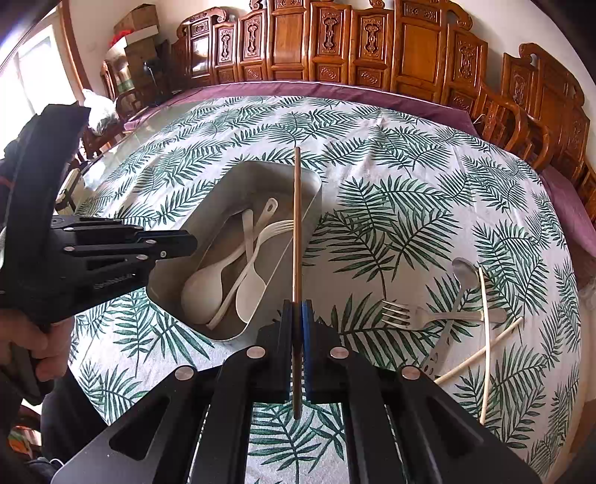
Looking at this photo, what's the depth of the metal fork at (413, 317) in metres? Leave out the unit.
Answer:
0.203
the point at (273, 349) vs the point at (278, 307), which is further away
Answer:
point at (278, 307)
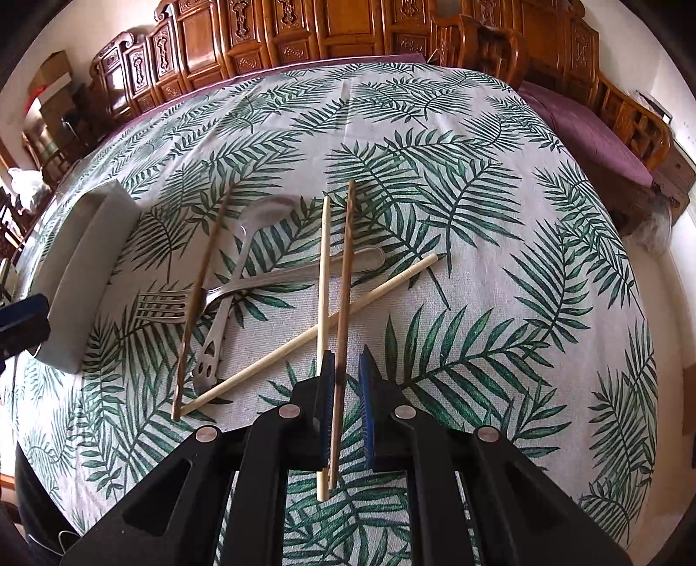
Looking at this photo, what's the depth of the metal spoon at (244, 257) in metres? Leave out the unit.
Answer:
0.181
the point at (159, 160) vs the point at (331, 214), which is further away
Answer:
point at (159, 160)
